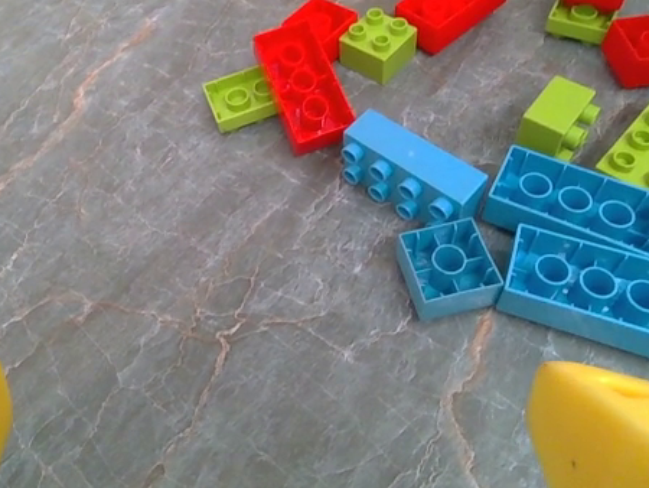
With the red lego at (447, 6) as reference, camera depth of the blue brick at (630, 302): closer.
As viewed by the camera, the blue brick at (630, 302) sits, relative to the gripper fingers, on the right.
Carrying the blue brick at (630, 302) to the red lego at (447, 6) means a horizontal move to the left in the frame.
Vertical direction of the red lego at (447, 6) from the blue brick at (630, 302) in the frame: up
